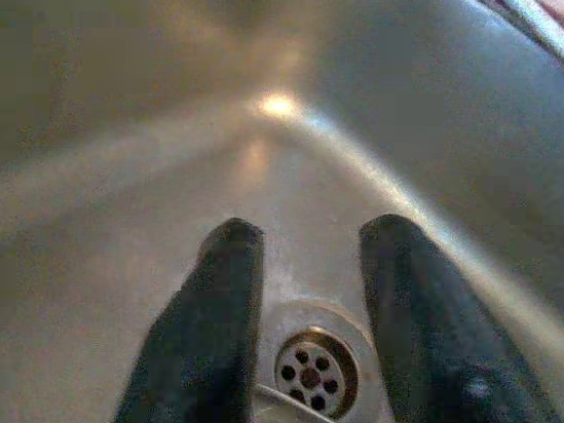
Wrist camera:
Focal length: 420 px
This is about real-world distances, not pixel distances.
The Euclidean distance from the spot at (465, 18) to the spot at (495, 283) measures 7 in.
The Euclidean distance from the spot at (458, 237) to the spot at (136, 201) measures 9 in.
The Euclidean distance from the spot at (348, 58) to the spot at (506, 97) measures 4 in.
Measured from the camera, the spot at (506, 97) is 9 in away.
Of the spot at (465, 18) and the spot at (458, 237), the one with the larger depth is the spot at (458, 237).
The z-distance from the camera to the spot at (348, 58) is 11 in.
Seen from the camera, the spot at (136, 201) lies at a depth of 10 in.
